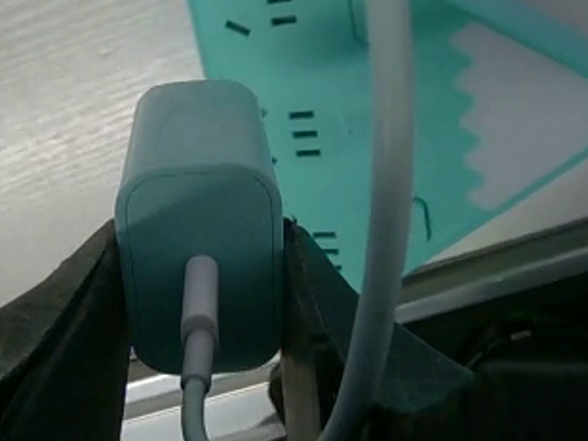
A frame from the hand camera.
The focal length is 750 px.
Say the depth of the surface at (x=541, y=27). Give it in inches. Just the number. 8.3
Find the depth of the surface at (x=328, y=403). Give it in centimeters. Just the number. 8.3
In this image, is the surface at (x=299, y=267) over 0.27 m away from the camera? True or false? False
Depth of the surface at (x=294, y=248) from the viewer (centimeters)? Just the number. 13.0
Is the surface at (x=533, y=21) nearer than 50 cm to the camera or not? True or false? True
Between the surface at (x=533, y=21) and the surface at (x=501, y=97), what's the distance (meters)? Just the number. 0.028
